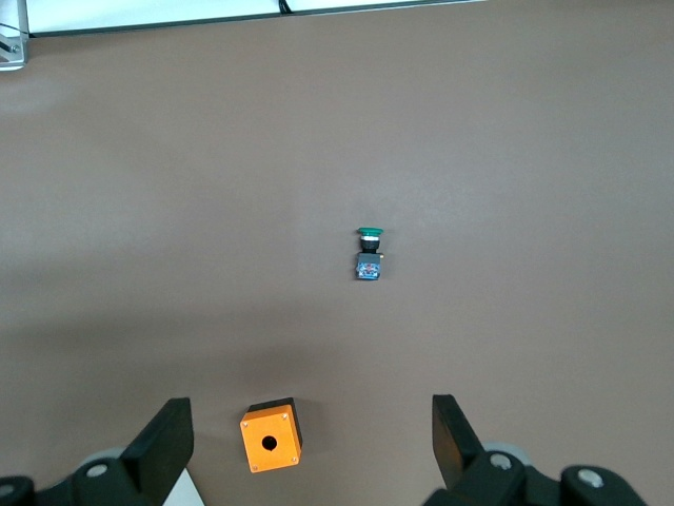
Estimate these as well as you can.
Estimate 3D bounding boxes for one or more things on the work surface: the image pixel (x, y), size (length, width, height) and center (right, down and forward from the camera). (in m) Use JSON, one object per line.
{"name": "orange box", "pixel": [271, 433], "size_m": [0.088, 0.082, 0.063], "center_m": [-0.094, 0.272, 0.623]}

